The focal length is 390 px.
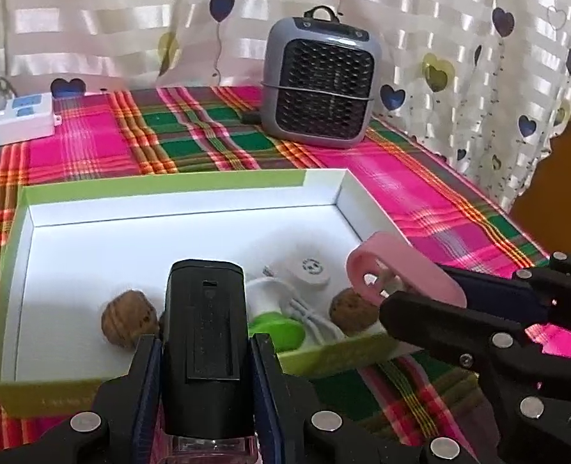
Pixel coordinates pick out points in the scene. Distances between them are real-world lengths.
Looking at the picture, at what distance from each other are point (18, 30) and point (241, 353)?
0.447 meters

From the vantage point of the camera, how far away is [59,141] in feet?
1.111

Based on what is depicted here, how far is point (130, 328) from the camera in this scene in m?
0.171

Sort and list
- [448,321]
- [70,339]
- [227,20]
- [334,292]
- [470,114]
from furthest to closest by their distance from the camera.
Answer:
[470,114], [227,20], [334,292], [70,339], [448,321]

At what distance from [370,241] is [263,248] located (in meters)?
0.132

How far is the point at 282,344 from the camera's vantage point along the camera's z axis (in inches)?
7.27

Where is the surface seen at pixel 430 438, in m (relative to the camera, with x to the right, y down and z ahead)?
(0.083, 0.107, 0.181)

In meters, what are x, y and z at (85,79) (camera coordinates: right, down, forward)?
(-0.246, -0.200, 0.428)

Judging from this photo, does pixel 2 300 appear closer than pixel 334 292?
Yes

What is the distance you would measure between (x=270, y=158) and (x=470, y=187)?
0.244 metres

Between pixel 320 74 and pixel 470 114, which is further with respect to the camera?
pixel 470 114

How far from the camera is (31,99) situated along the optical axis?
354 mm

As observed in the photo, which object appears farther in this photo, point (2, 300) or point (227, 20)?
point (227, 20)

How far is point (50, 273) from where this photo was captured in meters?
0.207

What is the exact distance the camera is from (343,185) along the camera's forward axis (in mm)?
315

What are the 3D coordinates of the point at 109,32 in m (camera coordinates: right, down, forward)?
(-0.201, -0.247, 0.398)

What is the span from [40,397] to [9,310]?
0.060 m

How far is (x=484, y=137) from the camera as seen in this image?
87.0 centimetres

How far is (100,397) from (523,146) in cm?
96.5

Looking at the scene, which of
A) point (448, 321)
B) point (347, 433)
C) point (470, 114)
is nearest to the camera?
point (347, 433)

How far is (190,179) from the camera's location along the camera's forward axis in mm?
261

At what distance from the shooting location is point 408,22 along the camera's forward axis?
1.762 ft

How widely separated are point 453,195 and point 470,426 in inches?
10.75
